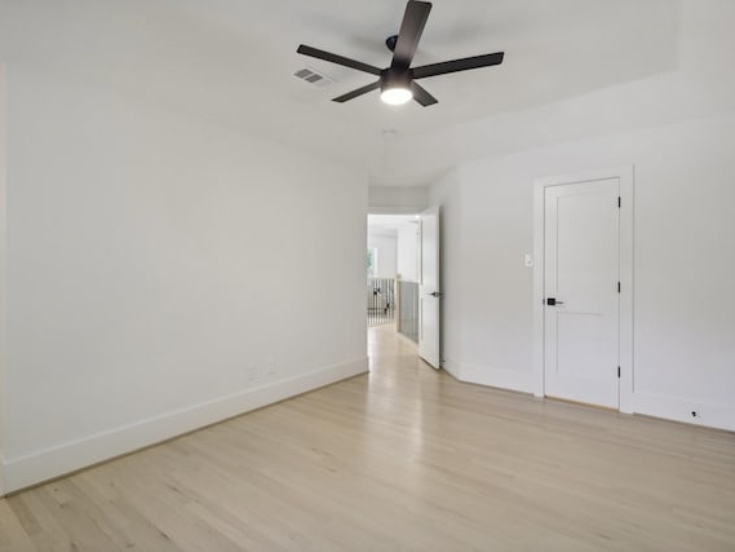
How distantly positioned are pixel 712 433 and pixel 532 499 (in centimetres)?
211

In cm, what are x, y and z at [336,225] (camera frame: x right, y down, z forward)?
(-37, -59, 481)

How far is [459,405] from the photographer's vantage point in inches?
160

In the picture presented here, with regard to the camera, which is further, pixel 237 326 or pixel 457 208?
pixel 457 208

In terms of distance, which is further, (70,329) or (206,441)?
(206,441)

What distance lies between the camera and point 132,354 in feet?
9.65

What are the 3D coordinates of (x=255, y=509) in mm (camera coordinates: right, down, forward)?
(-628, 1303, 2259)

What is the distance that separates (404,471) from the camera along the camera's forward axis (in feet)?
8.91

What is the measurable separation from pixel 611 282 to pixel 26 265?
468 centimetres

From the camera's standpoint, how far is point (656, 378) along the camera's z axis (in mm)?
3783

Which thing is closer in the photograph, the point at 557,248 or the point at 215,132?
the point at 215,132

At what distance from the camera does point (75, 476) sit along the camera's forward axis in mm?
2570

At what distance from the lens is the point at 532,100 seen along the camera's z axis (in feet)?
11.8

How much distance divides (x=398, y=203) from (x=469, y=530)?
15.6 feet

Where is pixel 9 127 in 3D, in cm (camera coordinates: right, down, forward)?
(-213, -88, 236)

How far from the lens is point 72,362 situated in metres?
2.64

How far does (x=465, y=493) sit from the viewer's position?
2.46 meters

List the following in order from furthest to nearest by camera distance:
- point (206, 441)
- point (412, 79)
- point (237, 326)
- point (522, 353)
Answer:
1. point (522, 353)
2. point (237, 326)
3. point (206, 441)
4. point (412, 79)

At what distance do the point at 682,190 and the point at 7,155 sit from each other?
16.6ft

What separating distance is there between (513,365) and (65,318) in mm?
4119

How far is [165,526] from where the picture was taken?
2.09 metres

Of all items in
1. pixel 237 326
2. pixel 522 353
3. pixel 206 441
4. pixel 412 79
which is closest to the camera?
pixel 412 79

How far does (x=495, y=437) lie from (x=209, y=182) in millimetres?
3140
